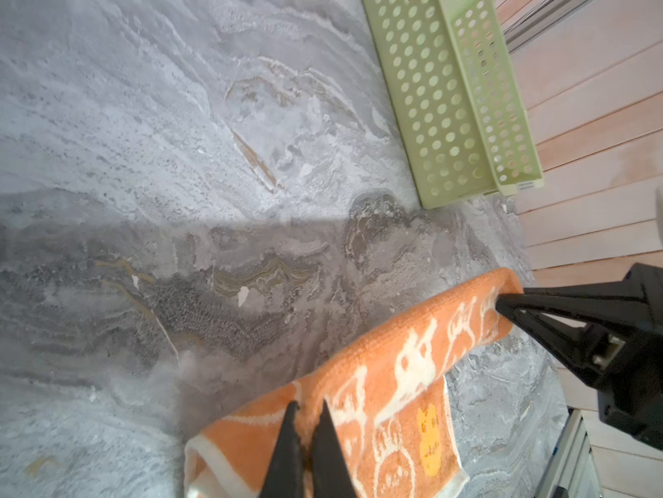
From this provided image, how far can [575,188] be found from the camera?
600 mm

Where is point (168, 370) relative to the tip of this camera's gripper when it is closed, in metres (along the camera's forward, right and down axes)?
(0.051, -0.080, 0.009)

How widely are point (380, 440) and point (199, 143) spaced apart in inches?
9.88

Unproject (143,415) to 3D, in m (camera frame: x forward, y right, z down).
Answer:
(0.133, -0.096, 0.080)

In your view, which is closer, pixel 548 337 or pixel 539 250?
pixel 548 337

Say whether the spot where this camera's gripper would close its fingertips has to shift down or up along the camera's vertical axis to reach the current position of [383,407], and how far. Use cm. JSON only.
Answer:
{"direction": "down", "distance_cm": 2.3}

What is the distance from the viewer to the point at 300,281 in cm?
21.4

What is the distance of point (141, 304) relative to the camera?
141mm

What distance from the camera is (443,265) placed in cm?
36.3

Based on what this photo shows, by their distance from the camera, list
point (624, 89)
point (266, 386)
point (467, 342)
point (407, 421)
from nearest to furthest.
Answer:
1. point (266, 386)
2. point (467, 342)
3. point (407, 421)
4. point (624, 89)

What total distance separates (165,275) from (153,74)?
121 mm

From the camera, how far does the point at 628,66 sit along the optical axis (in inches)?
21.16

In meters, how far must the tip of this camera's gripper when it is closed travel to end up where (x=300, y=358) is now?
0.11

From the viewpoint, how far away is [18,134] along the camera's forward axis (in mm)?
121

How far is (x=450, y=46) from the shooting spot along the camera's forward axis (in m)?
0.30

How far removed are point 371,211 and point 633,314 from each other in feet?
0.64

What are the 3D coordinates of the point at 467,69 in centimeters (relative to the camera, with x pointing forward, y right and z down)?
(46.6, 21.1, -26.3)

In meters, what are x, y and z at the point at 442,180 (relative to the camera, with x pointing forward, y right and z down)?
(0.330, 0.124, -0.072)

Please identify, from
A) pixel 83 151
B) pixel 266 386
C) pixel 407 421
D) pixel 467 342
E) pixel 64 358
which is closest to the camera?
pixel 64 358

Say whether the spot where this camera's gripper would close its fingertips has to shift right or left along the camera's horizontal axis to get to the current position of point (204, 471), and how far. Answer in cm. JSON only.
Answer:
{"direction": "left", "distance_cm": 5.5}

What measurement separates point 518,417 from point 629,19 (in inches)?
25.31

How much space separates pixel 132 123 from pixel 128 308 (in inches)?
3.96

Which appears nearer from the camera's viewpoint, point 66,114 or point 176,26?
point 66,114

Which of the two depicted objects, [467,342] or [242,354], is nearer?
[242,354]

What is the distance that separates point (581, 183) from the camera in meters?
0.59

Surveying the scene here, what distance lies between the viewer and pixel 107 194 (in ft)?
0.46

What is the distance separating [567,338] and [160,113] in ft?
1.08
